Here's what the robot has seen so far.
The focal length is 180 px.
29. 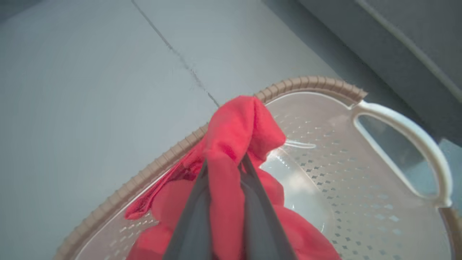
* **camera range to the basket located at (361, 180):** 18.5 centimetres
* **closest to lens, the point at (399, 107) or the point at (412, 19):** The point at (412, 19)
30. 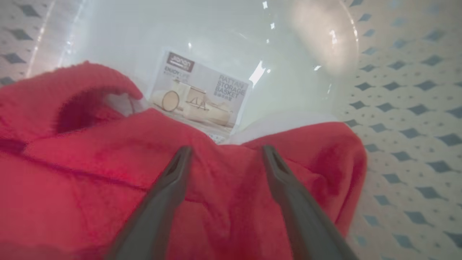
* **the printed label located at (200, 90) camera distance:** 13.8 centimetres
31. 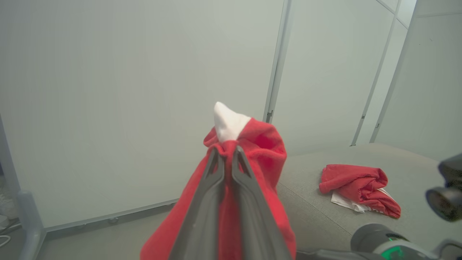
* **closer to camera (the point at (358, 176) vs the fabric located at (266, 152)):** The fabric located at (266, 152)
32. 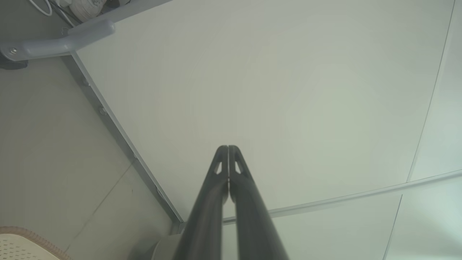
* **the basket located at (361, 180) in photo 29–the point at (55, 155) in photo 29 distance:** 44.0 centimetres
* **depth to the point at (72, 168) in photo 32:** 53.8 centimetres
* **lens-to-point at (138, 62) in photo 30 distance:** 13.0 centimetres
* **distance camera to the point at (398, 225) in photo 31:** 40.6 centimetres
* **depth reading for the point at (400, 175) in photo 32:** 80.6 centimetres
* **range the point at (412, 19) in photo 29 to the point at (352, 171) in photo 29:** 20.1 centimetres
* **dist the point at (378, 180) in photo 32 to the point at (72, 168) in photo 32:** 125.3 centimetres
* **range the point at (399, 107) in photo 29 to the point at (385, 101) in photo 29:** 2.4 centimetres
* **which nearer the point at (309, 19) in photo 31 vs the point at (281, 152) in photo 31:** The point at (281, 152) in photo 31
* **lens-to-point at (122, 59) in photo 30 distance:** 12.7 centimetres
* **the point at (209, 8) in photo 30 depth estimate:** 12.9 centimetres
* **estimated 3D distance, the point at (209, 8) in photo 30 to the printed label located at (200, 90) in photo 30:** 6.0 centimetres
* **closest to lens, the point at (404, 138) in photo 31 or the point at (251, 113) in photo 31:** The point at (251, 113) in photo 31
